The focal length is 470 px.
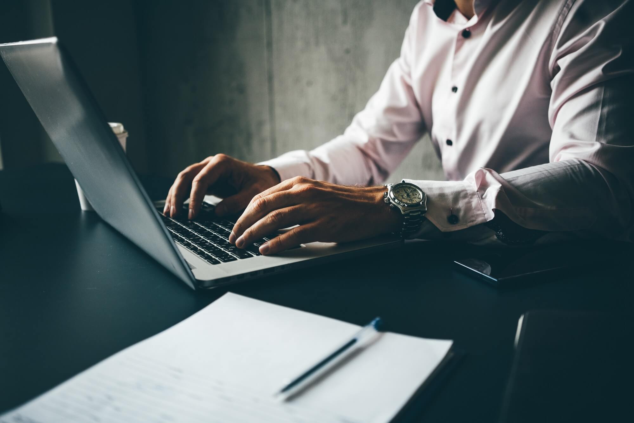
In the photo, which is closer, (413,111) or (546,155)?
(546,155)

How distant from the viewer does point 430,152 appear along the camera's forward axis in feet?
7.79

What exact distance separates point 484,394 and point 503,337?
109mm

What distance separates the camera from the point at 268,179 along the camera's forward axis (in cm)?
105

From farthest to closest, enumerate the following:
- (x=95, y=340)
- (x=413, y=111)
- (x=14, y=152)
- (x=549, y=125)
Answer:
(x=14, y=152)
(x=413, y=111)
(x=549, y=125)
(x=95, y=340)

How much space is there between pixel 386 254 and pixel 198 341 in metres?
0.35

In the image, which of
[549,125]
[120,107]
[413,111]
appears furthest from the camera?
[120,107]

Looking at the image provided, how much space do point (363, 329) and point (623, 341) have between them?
0.79 feet

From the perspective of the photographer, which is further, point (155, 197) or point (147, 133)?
point (147, 133)

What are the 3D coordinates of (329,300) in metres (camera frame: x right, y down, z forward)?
(0.01, 0.10, 0.54)

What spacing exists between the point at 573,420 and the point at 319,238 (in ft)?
1.34

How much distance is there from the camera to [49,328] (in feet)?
1.61

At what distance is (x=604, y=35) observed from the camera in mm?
863

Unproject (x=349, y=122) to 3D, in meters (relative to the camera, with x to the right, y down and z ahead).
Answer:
(0.18, -0.51, 2.68)

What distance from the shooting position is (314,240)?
26.5 inches

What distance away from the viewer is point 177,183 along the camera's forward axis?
923 millimetres

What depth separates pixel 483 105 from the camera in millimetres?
1165

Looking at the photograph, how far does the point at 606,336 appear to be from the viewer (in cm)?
44

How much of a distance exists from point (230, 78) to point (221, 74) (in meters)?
0.09

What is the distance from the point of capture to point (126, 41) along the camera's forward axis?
10.6 ft

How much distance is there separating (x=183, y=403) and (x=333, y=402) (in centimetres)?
11

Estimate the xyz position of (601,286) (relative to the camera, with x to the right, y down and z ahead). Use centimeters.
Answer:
(35, 9, 58)
